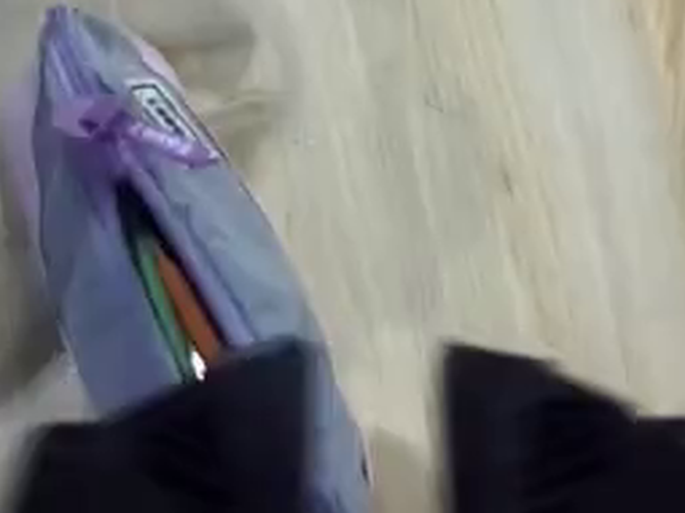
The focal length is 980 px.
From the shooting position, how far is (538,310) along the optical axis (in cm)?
42.4

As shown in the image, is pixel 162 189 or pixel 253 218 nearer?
pixel 162 189

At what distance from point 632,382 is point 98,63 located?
0.256 metres

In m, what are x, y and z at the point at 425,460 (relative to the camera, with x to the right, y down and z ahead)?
(0.035, 0.085, 0.403)

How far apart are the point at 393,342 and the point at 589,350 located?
8.7 cm

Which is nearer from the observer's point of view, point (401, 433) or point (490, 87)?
point (401, 433)

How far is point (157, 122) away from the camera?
0.333 meters

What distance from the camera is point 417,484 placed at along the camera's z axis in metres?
0.401

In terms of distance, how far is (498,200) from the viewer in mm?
431

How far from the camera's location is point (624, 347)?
42.6cm

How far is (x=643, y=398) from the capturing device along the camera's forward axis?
423 millimetres

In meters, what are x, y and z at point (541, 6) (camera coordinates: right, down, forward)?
(0.091, -0.114, 0.452)

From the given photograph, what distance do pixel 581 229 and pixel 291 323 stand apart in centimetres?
17.3

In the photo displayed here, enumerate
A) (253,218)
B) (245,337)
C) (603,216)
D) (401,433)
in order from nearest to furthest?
1. (245,337)
2. (253,218)
3. (401,433)
4. (603,216)

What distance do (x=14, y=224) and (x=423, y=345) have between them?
0.569 ft

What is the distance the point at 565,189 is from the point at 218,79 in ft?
0.521

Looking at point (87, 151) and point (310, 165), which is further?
point (310, 165)

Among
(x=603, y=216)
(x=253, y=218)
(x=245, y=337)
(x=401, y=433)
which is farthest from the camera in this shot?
(x=603, y=216)

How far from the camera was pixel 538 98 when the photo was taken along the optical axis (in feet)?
1.454

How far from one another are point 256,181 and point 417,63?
9.0 centimetres

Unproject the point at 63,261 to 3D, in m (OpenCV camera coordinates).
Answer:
(-0.090, 0.002, 0.319)

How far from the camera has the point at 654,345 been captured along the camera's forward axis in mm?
428

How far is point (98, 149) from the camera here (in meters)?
0.306
